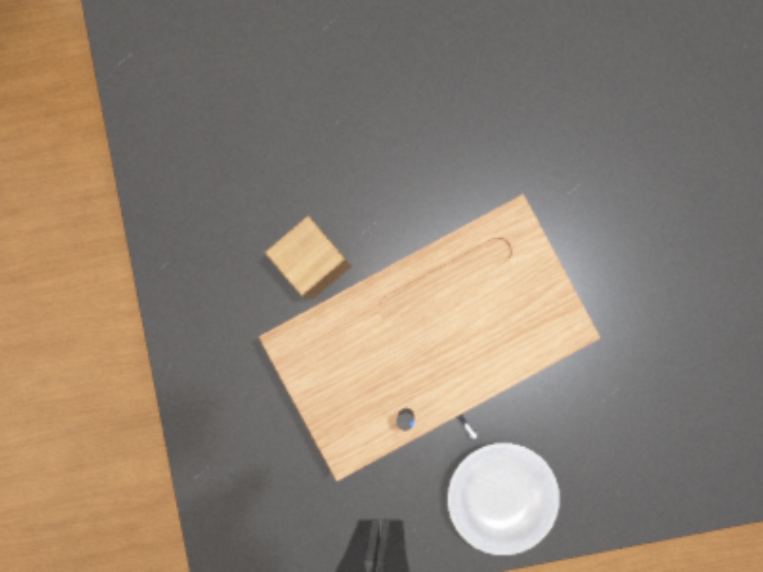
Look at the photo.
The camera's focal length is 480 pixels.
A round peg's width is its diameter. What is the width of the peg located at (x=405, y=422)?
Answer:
1.2 cm
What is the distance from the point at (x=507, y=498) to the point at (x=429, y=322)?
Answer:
15.9 cm
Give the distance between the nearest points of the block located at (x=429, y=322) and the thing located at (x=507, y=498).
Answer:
3.5 cm
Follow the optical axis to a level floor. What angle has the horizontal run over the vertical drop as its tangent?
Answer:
7 deg
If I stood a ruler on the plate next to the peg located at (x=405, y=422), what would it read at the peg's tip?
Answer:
2.3 cm
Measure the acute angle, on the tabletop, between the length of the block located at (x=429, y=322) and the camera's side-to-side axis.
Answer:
28 deg
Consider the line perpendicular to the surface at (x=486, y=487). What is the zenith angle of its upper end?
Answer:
0 deg
